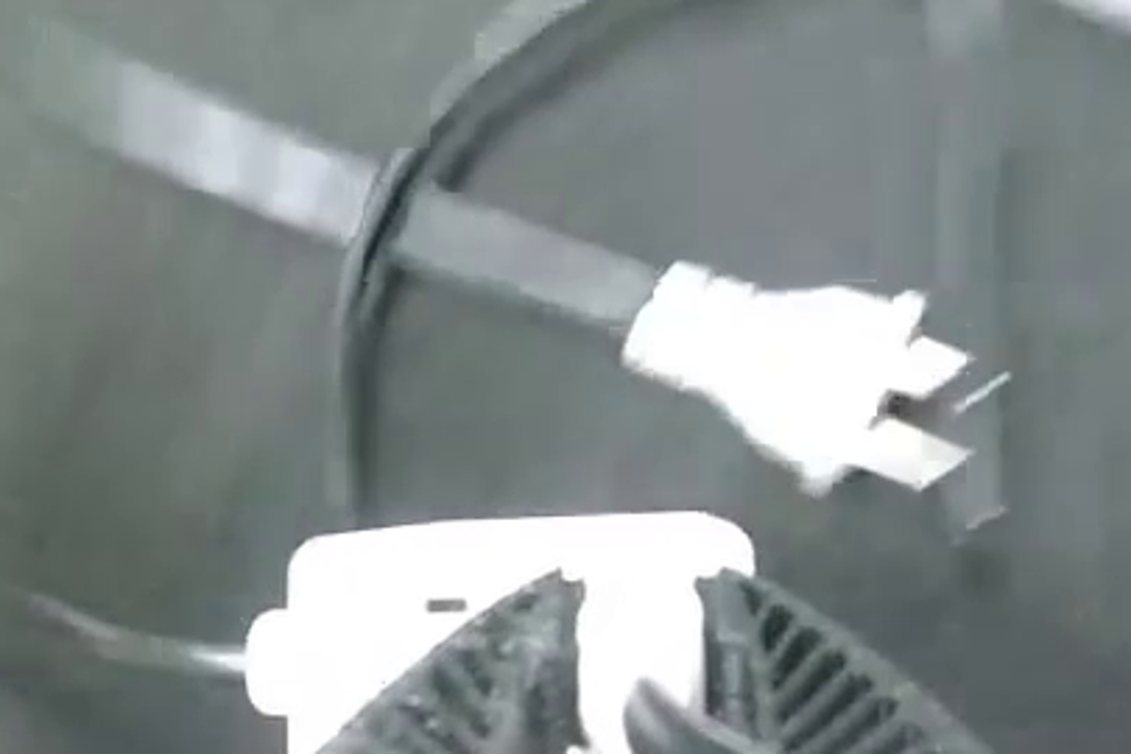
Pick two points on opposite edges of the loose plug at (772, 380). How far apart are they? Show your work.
Physical span: about 4.7 cm
Endpoints: (622, 361), (916, 399)
Span in the image = sqrt((916 - 622)^2 + (399 - 361)^2) = 296 px
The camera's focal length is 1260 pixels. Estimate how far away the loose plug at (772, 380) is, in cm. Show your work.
Depth = focal length * physical span / span in the image = 1260 * 4.7 / 296 = 20.0 cm
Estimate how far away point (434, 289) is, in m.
0.208
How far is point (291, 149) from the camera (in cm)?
21.4
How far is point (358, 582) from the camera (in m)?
0.147
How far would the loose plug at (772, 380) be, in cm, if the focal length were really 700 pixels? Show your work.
Depth = focal length * physical span / span in the image = 700 * 4.7 / 296 = 11.1 cm
